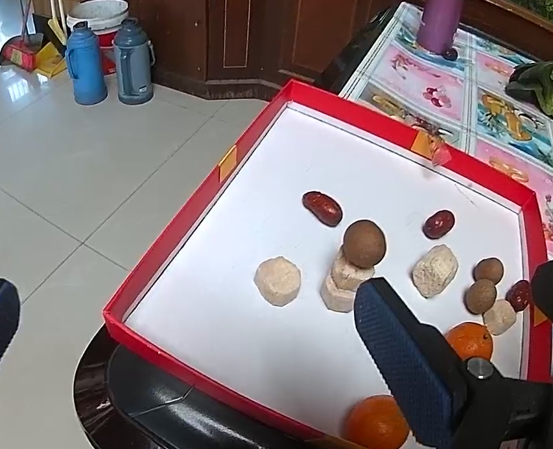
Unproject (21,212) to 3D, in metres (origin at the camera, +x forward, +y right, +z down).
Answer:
(1.142, -0.850, -0.021)

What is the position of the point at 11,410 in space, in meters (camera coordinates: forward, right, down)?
(0.762, -0.622, 0.504)

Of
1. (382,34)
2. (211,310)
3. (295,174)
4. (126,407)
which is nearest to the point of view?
(126,407)

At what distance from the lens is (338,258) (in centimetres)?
22.5

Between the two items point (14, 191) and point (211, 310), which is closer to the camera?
point (211, 310)

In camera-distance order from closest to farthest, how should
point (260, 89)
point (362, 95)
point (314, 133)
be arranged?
point (314, 133)
point (362, 95)
point (260, 89)

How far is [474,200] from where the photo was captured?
1.093 ft

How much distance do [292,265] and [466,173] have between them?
0.206 meters

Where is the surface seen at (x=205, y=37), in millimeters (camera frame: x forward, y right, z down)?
(1439, -260, -741)

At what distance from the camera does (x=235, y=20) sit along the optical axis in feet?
4.702

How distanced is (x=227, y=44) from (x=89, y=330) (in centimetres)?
120.7

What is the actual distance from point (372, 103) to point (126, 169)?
3.746 feet

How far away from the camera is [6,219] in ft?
3.641

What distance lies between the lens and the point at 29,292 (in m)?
0.977

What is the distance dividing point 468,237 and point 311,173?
0.142m

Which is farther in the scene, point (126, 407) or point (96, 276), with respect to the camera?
point (96, 276)

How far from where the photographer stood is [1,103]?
1.487 metres

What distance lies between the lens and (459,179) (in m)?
0.339

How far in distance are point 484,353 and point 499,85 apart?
1.584 ft

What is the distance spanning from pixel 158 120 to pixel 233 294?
1.478 m

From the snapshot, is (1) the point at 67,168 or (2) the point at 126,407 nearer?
(2) the point at 126,407

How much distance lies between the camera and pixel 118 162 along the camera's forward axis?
136.5 centimetres

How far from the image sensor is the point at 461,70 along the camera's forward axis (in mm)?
531
